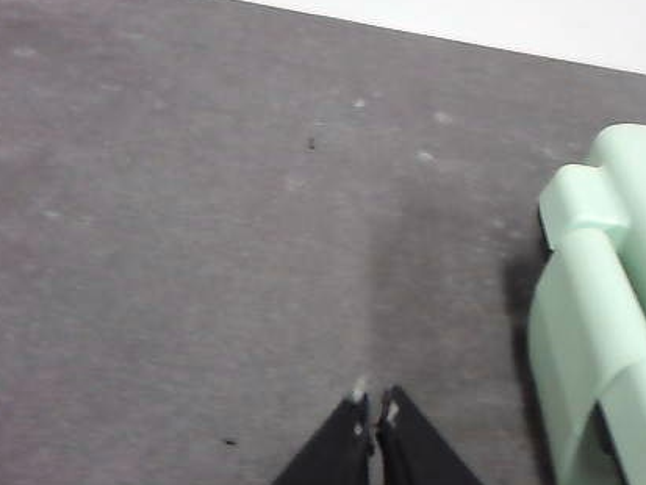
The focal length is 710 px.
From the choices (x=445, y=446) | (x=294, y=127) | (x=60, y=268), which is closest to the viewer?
(x=445, y=446)

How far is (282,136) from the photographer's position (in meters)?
0.465

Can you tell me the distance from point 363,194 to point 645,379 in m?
0.238

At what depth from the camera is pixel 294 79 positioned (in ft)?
1.808

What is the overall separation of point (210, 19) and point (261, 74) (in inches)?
4.86

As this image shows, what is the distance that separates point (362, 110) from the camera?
0.521 metres

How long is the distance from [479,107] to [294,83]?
146 mm

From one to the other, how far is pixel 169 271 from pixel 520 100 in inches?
14.36

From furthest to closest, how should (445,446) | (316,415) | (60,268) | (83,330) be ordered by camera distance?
(60,268)
(83,330)
(316,415)
(445,446)

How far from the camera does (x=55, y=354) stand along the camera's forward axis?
0.934ft

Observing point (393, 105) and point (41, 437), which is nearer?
point (41, 437)

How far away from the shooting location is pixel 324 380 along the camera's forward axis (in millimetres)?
290

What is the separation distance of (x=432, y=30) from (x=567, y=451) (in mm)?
537

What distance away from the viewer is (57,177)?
0.389m

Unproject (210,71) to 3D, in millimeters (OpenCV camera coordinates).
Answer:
(-83, -128, 538)

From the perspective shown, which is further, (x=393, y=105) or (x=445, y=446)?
(x=393, y=105)

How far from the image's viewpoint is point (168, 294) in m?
0.321

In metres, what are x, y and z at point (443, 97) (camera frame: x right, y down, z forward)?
(0.097, -0.116, 0.564)

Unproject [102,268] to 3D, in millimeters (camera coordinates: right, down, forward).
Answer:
(-99, 12, 331)

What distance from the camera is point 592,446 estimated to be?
226 mm

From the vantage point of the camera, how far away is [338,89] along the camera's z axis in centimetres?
54.6

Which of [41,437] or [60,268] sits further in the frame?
[60,268]

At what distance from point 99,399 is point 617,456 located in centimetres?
18.0
